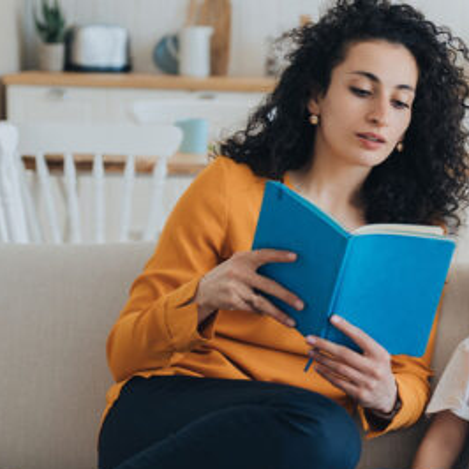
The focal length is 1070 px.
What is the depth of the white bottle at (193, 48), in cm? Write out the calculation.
Edge pixels: (196, 25), (193, 77)
True size ~ 22.3 cm
Size in pixels = sqrt((196 - 193)**2 + (77 - 25)**2) = 52 px
Distance from the camera = focal length * true size / size in pixels = 1070 * 22.3 / 52 = 458.9 cm
